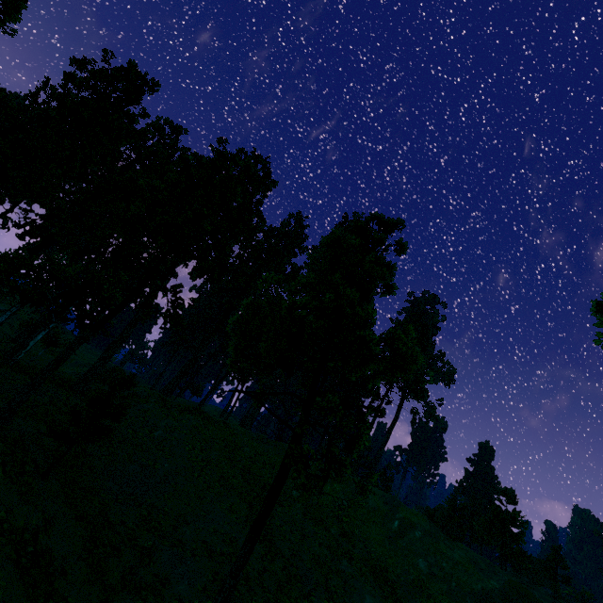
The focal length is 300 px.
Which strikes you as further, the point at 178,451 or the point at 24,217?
the point at 24,217

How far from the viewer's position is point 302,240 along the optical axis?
59.8m

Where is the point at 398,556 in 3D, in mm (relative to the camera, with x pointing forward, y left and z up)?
(29812, -9549, -25201)

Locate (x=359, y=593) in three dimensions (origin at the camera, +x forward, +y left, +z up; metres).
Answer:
(21.94, -4.22, -21.22)

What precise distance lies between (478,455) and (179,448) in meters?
81.1

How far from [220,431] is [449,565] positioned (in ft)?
86.0

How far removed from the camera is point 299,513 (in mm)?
27625

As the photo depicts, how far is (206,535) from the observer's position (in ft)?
63.8

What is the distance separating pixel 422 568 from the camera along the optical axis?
28875mm

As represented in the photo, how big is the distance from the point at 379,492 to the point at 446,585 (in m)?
12.2

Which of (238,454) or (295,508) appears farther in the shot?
(238,454)

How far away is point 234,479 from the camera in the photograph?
1062 inches

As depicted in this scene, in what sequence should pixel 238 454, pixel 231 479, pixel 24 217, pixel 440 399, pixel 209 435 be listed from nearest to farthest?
pixel 231 479 < pixel 209 435 < pixel 238 454 < pixel 24 217 < pixel 440 399

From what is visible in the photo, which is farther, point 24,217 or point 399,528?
point 24,217

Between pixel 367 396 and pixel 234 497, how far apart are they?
39.5 meters

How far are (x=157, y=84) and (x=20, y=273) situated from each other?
2340 centimetres

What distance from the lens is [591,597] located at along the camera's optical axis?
180ft

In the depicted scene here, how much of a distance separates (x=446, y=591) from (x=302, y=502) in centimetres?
1446

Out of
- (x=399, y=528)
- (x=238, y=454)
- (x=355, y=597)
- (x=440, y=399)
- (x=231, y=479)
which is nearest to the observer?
(x=355, y=597)

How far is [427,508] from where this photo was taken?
3803cm

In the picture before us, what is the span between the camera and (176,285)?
21.3 metres

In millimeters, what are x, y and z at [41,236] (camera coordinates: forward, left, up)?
(50500, 43477, 10810)

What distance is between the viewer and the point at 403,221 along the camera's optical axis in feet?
58.9
